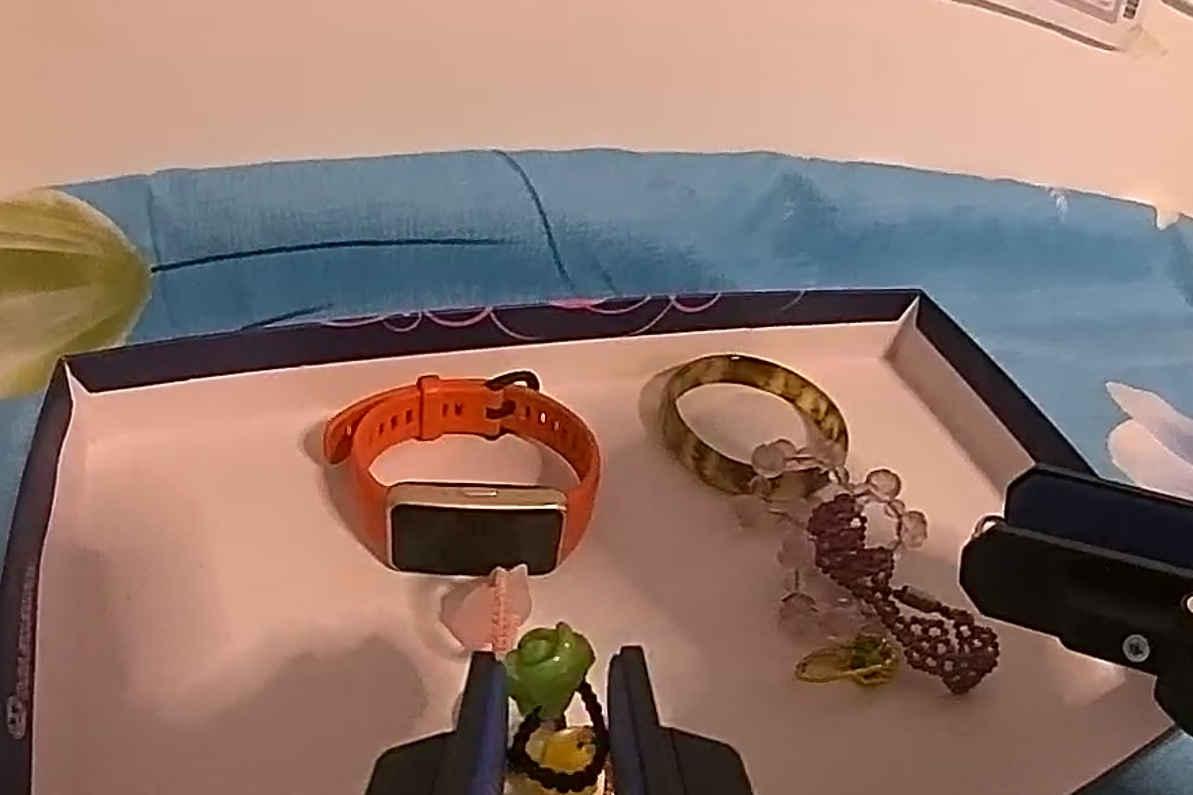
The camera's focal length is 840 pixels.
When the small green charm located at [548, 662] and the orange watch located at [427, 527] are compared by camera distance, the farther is the orange watch.
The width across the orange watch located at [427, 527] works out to 6.7 cm.
